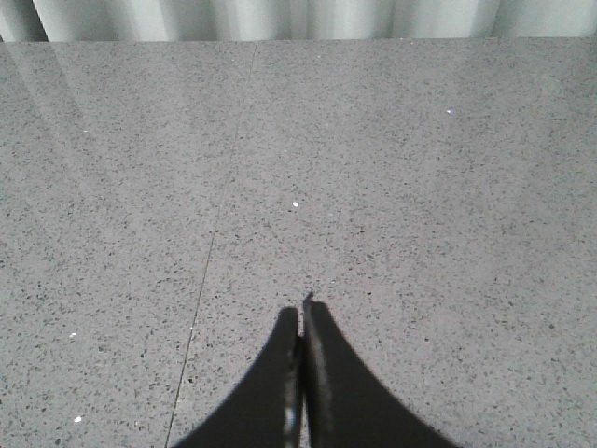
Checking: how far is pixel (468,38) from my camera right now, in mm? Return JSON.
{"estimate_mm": 585}
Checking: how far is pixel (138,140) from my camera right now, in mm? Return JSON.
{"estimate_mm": 452}
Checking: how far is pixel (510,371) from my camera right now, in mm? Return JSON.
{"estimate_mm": 281}
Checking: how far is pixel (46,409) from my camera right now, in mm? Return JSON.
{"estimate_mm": 272}
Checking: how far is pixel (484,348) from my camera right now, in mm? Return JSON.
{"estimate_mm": 292}
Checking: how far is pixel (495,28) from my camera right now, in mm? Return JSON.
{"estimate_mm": 609}
